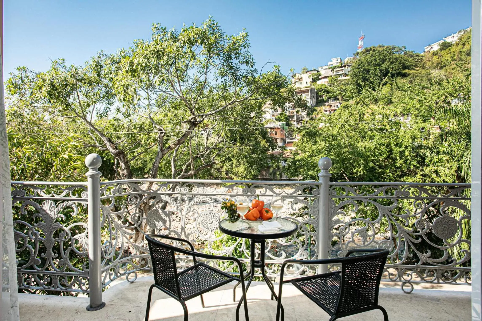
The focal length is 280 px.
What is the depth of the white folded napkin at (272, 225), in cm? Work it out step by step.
Edge pixels: (262, 224), (281, 224)
Physical size ≈ 13.0 cm
Size in pixels = 281 − 262 = 19 px
Distance from the camera = focal length × physical size ÷ size in pixels = 280 × 13.0 ÷ 19 = 191.6 cm
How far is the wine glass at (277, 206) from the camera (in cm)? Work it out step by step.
Edge pixels: (277, 196), (275, 217)
Physical size ≈ 15.8 cm
Size in pixels = √((277 − 275)² + (217 − 196)²) = 21 px
Distance from the camera = focal length × physical size ÷ size in pixels = 280 × 15.8 ÷ 21 = 210.7 cm
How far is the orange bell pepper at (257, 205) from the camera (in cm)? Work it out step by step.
Edge pixels: (258, 196), (258, 211)
Physical size ≈ 11.1 cm
Size in pixels = 211 − 196 = 15 px
Distance from the camera = focal length × physical size ÷ size in pixels = 280 × 11.1 ÷ 15 = 207.2 cm
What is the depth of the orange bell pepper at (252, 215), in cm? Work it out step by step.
Edge pixels: (243, 216), (259, 216)
Physical size ≈ 11.6 cm
Size in pixels = 259 − 243 = 16 px
Distance from the camera = focal length × physical size ÷ size in pixels = 280 × 11.6 ÷ 16 = 203.0 cm
